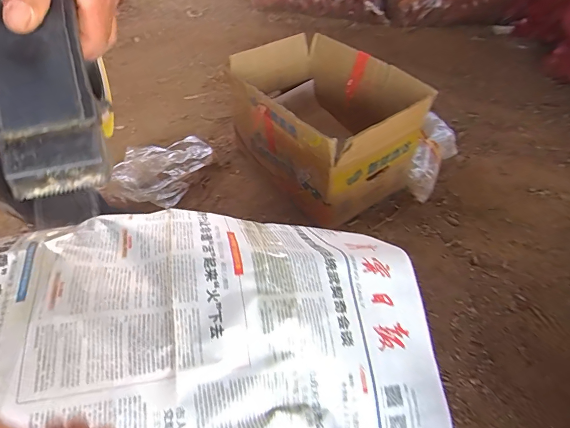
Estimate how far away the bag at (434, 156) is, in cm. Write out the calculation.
Edges: (446, 122), (418, 202)
True size ≈ 22.6 cm
Size in pixels = √((446 − 418)² + (202 − 122)²) = 85 px
Focal length ≈ 390 px
Depth = focal length × true size ÷ size in pixels = 390 × 22.6 ÷ 85 = 103.7 cm
